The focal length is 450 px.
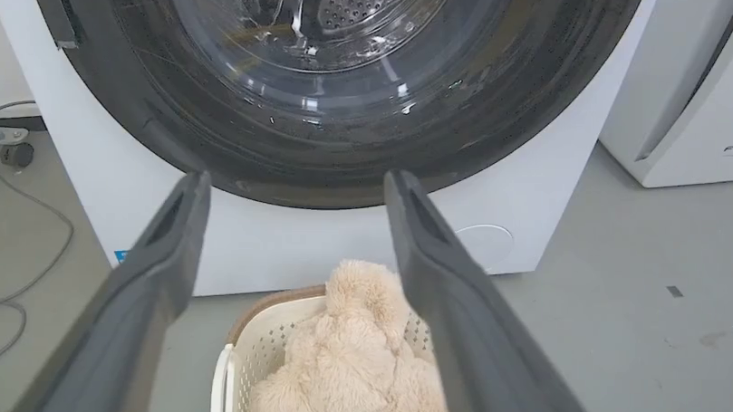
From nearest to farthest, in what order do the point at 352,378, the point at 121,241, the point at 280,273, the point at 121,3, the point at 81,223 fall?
1. the point at 121,3
2. the point at 352,378
3. the point at 121,241
4. the point at 280,273
5. the point at 81,223

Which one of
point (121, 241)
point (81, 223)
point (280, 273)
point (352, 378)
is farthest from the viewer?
point (81, 223)

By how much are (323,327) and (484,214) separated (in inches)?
10.23

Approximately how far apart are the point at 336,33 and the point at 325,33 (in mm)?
11

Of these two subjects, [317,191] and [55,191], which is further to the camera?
[55,191]

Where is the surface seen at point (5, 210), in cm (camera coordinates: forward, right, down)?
(78.7, -71.7, 1.5)

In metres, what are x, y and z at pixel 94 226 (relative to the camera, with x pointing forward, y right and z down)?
(0.514, -0.338, 0.029)

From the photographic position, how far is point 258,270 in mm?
613

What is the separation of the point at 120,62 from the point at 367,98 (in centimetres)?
24.7

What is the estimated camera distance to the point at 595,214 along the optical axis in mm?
858

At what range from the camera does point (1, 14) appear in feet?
1.067

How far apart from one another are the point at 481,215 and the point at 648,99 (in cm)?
48.2

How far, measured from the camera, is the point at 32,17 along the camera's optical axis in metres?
0.331

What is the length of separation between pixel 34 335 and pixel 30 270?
0.138 m

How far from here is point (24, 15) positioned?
1.080ft

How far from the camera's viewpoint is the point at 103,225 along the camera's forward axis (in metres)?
0.514

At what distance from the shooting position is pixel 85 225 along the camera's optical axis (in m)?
0.765

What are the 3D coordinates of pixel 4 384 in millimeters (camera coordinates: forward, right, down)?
(560, -497, 251)

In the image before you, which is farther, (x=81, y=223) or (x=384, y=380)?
(x=81, y=223)

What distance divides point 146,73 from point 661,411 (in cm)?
71.4

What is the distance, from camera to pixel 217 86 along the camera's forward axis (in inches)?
16.10

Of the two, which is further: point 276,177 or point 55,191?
point 55,191

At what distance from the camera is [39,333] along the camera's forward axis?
2.020 feet
